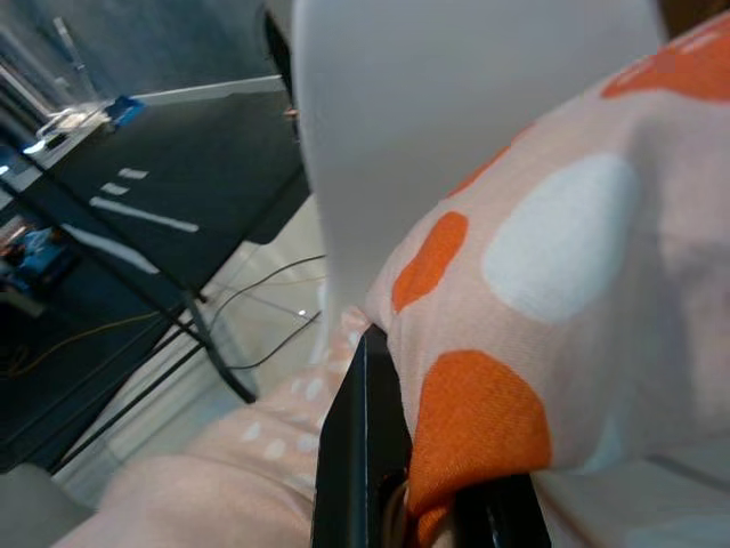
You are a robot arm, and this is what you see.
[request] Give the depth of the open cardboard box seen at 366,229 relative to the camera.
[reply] Not in frame
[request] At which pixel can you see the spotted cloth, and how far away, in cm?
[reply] 535,330, 5.9 centimeters
